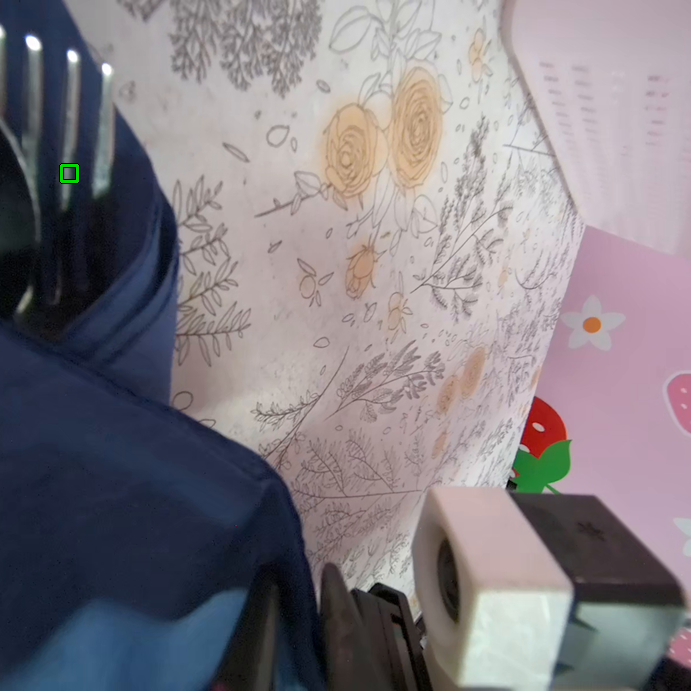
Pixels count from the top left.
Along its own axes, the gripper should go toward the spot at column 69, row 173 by 4.2 cm left and 8.5 cm up.
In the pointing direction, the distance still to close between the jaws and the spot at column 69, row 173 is 1.8 cm.
